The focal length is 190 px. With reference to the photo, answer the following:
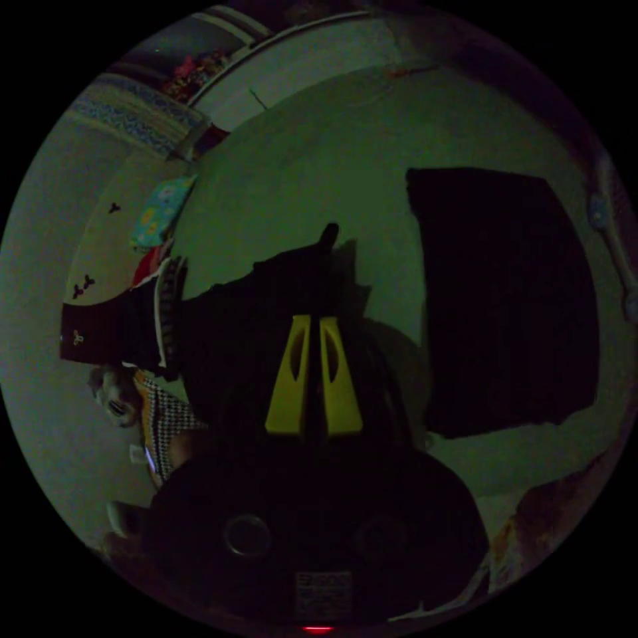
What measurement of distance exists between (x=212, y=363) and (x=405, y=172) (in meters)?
0.624

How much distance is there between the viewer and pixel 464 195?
203 mm

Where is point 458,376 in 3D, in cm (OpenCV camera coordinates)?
(18.4, 6.8, 20.5)

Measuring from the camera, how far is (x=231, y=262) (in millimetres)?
465

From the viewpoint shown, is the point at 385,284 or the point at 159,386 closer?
the point at 385,284

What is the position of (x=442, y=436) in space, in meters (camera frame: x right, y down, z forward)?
(0.178, 0.162, 0.213)

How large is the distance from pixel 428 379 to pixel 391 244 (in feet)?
0.694

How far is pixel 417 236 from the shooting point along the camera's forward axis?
9.94 inches

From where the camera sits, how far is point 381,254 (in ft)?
0.913

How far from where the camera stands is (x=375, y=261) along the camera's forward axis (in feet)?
0.927

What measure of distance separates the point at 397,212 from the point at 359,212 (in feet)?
0.228

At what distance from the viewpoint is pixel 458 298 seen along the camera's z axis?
0.212m

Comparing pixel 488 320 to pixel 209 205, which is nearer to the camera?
pixel 488 320

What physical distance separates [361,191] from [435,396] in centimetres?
37.7

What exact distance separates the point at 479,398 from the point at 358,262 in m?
0.273

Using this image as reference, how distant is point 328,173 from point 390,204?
191 millimetres

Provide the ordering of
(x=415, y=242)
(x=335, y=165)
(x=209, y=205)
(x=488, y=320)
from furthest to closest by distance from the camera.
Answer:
(x=209, y=205)
(x=335, y=165)
(x=415, y=242)
(x=488, y=320)

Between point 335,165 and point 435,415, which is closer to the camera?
point 435,415

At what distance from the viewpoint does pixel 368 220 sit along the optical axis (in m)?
0.294

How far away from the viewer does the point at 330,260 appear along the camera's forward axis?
1.034 feet

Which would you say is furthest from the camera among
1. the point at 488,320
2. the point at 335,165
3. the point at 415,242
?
the point at 335,165

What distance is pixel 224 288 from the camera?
0.451 metres

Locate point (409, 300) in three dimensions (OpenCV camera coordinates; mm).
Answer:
(128, -37, 253)
